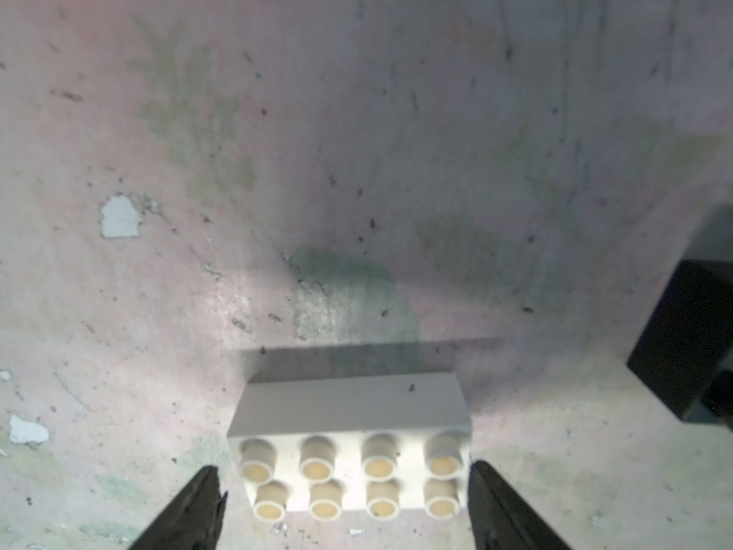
Q: How much does the white oblong lego brick near column 350, row 442 measure along its longest side?
A: 63 millimetres.
